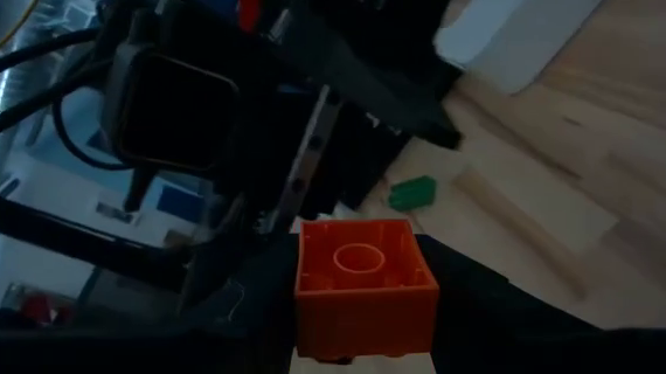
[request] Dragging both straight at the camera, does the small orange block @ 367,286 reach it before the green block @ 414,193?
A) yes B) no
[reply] A
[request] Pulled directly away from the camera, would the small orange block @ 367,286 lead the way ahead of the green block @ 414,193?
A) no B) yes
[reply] A
